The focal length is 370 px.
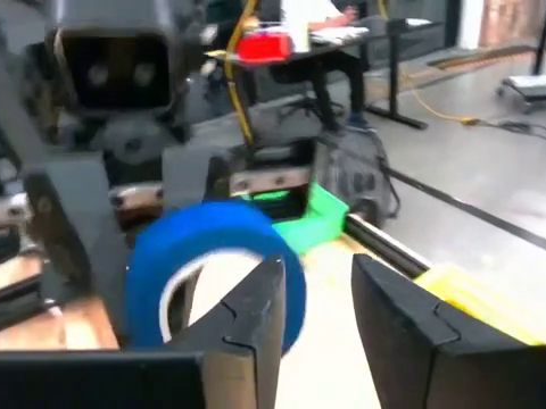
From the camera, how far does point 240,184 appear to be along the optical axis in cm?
19.2

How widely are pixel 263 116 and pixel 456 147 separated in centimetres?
187.0

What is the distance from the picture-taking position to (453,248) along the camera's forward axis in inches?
69.59

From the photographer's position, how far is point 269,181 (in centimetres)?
19.6

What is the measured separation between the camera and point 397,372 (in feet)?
0.23

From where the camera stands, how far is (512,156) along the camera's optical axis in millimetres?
2451

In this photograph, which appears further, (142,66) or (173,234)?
(142,66)

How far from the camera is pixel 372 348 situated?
8.6 cm

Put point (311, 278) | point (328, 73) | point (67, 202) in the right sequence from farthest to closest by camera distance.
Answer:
point (328, 73)
point (311, 278)
point (67, 202)

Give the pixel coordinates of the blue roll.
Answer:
[215,273]

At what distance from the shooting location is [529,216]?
1.89m

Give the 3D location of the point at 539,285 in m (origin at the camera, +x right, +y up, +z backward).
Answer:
(1.132, -0.345, -1.496)

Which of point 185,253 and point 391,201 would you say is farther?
point 391,201

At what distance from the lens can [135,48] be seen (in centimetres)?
15.3

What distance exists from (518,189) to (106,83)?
2.49 m

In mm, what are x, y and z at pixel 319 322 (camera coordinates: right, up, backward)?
(56, -142, -440)

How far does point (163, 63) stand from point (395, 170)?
2.52 metres

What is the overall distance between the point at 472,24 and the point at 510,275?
4361 mm
